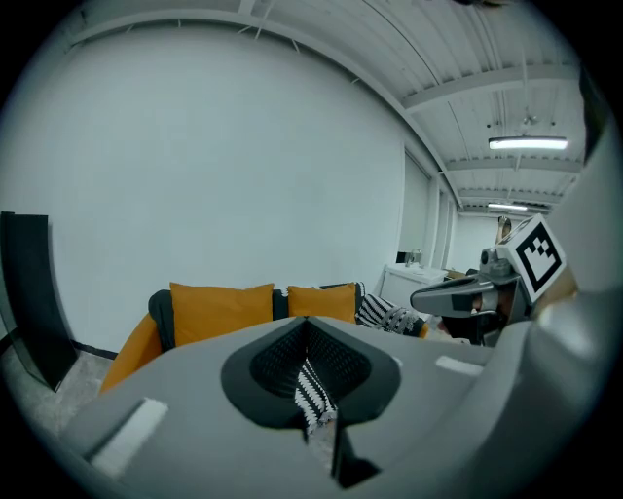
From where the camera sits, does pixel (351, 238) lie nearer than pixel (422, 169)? Yep
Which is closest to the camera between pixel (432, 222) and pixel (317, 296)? Between pixel (432, 222) and pixel (317, 296), the one that comes first in depth is pixel (317, 296).
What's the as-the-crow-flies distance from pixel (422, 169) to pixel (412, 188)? In the real scene, pixel (422, 169) and pixel (412, 188) are separated by 0.79 m, point to point.
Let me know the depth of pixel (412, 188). Pixel (412, 188) lies at roughly 2.09 m from the camera.
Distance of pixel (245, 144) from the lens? From the viewpoint of this photo, pixel (245, 144) is 0.71 m away.
